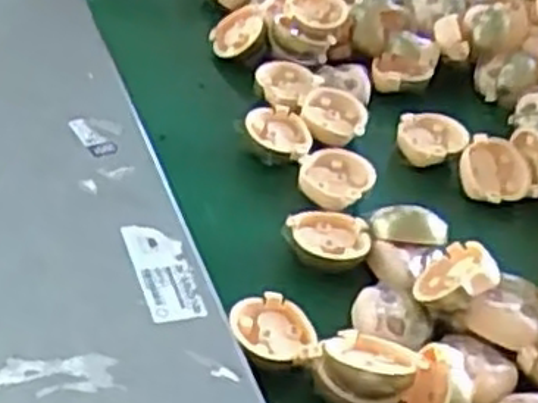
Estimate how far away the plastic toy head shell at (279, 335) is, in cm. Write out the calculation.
Endpoints: (231, 330), (315, 330)
Real span: about 4.8 cm
Span in the image = 315 - 231 = 84 px
Focal length: about 910 px
Distance = focal length * real span / span in the image = 910 * 4.8 / 84 = 52.0 cm
